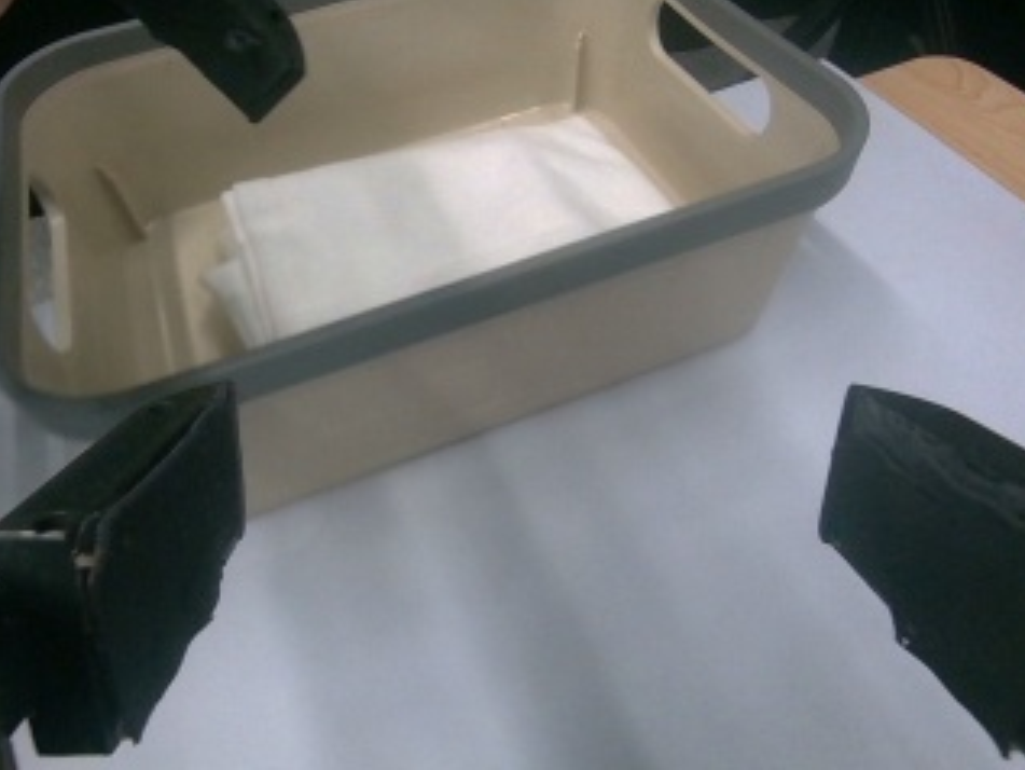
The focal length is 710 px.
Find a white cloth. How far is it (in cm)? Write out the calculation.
Position in the image: (370, 228)
Opposite edges: (205, 279), (610, 144)
Span in the image = sqrt((610 - 205)^2 + (279 - 144)^2) = 427 px
Real span: about 17.9 cm
Distance from the camera = focal length * real span / span in the image = 710 * 17.9 / 427 = 29.8 cm
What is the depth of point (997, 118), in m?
0.371
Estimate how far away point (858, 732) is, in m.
0.192
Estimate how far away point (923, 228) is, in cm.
30.2
